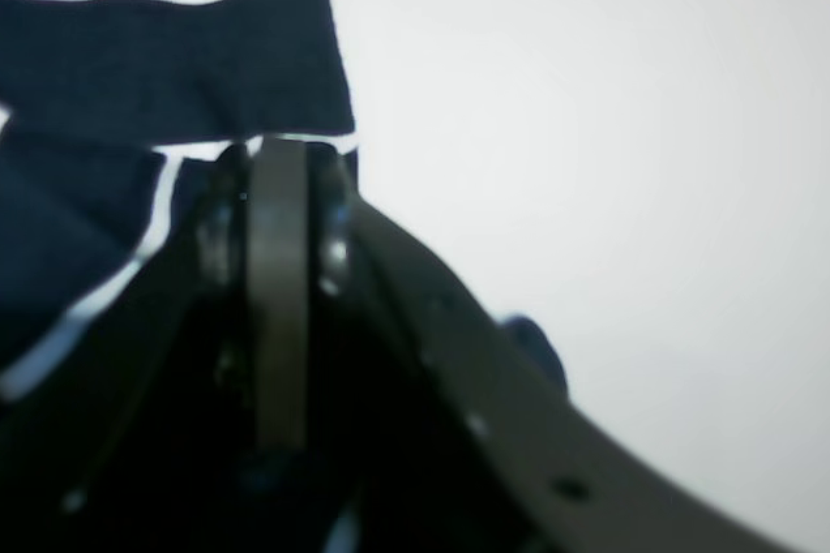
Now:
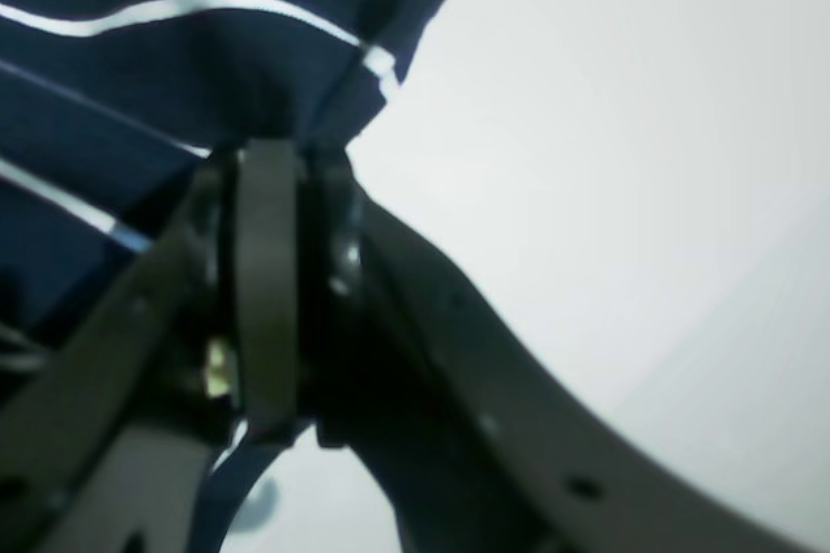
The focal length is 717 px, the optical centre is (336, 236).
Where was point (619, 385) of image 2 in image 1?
out of view
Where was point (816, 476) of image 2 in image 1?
out of view
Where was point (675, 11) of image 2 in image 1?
out of view
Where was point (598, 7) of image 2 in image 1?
out of view
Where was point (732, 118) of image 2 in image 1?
out of view
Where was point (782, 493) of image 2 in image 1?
out of view
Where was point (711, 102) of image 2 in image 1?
out of view
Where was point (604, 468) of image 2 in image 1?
on the gripper
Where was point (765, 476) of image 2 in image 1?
out of view
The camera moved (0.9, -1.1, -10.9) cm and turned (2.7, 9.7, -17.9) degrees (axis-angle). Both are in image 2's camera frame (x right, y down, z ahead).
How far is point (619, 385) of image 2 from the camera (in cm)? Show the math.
Same point in image 1: out of view, so can't triangulate
Depth: about 28.6 cm
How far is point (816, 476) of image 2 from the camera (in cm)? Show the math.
Same point in image 1: out of view, so can't triangulate
Depth: about 35.0 cm
